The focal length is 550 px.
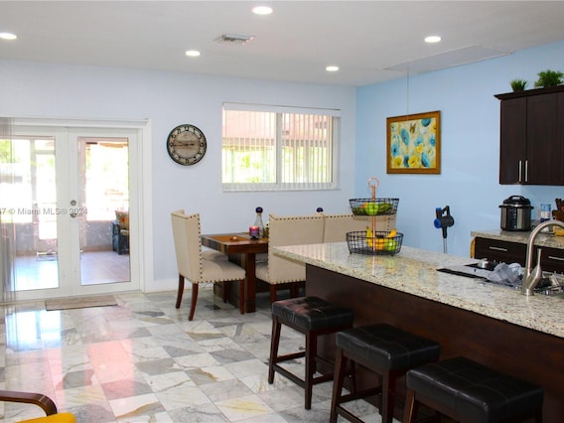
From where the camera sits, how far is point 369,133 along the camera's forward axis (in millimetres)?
7161

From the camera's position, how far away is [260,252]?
5405 mm

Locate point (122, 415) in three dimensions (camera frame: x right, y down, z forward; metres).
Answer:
(-0.93, 1.20, 3.22)

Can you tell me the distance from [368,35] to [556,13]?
138 centimetres

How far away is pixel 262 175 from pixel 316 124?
1.03 m

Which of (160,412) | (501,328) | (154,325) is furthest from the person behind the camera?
(154,325)

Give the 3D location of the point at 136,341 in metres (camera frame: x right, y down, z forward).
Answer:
(-1.21, 1.08, 4.57)

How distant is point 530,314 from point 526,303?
18 centimetres

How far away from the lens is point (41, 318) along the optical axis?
5.23 m

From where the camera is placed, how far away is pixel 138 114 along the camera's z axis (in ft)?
20.1

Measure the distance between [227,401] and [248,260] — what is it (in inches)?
85.1

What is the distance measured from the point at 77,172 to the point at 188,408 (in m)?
3.61

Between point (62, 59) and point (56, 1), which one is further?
point (62, 59)

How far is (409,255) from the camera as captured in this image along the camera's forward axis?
11.4 feet

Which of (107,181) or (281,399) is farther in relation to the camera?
(107,181)

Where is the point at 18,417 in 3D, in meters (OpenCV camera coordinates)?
(-1.53, 1.20, 3.19)

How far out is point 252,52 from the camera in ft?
16.9

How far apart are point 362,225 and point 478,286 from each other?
3.06 meters

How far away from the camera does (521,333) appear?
230 centimetres

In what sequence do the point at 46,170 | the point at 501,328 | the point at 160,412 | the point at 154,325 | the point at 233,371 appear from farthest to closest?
the point at 46,170 > the point at 154,325 > the point at 233,371 > the point at 160,412 > the point at 501,328

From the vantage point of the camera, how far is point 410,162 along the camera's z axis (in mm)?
6472

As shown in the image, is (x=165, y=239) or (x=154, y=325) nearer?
(x=154, y=325)

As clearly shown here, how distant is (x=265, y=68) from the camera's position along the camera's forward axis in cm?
596
